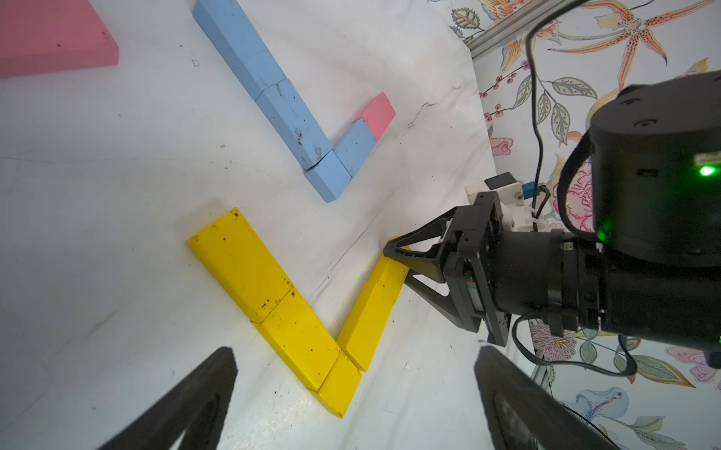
how far should the hand go to the side and up or down to be in front of the pink brick located at (x=378, y=111) 2.3 cm to the right / 6.2 cm up
I want to know how far the pink brick located at (x=378, y=111) is from the camera. 27.3 cm
